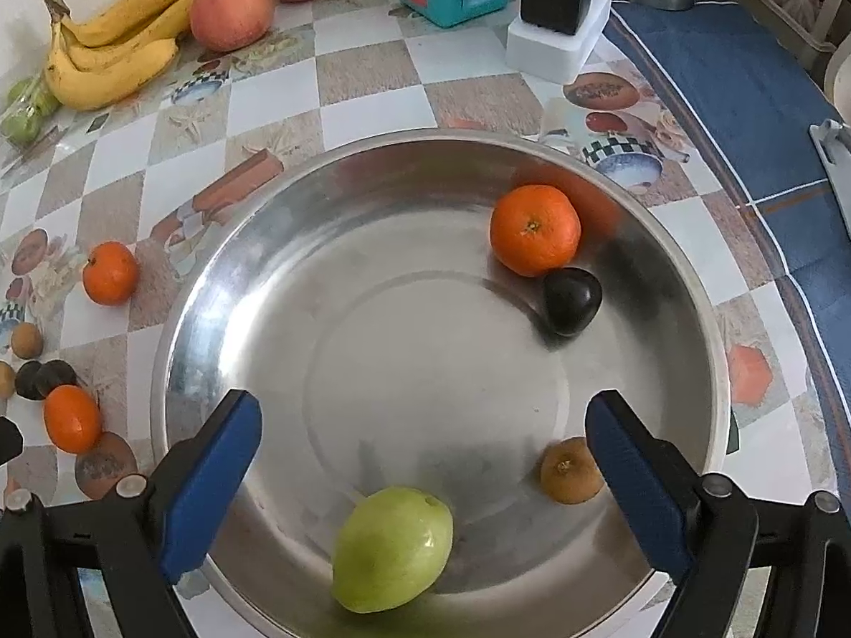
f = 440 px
Which has the shorter real-world length, the orange at (535, 226) or the dark fruit at (571, 291)? Return JSON.

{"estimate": "dark fruit"}

Picture-wise, does getting the dark fruit at (571, 291) to the green fruit at (392, 547) require moving it down or up? Return JSON.

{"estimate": "down"}

which direction does the orange at (535, 226) need to be dragged to reach the shiny metal bowl at (356, 297), right or left? Return JSON.

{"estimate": "left"}

would the shiny metal bowl at (356, 297) travel farther from the camera or closer to it on its way to the green fruit at (392, 547)? Return JSON.

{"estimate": "closer"}

Does the orange at (535, 226) appear to the left or to the right of the green fruit at (392, 547) in the frame? Return JSON.

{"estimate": "right"}

Which direction, right or left, gets the green fruit at (392, 547) over to the dark fruit at (571, 291)? Return JSON.

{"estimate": "right"}

To reach the green fruit at (392, 547) in this image, which way should the orange at (535, 226) go vertically? Return JSON.

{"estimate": "down"}

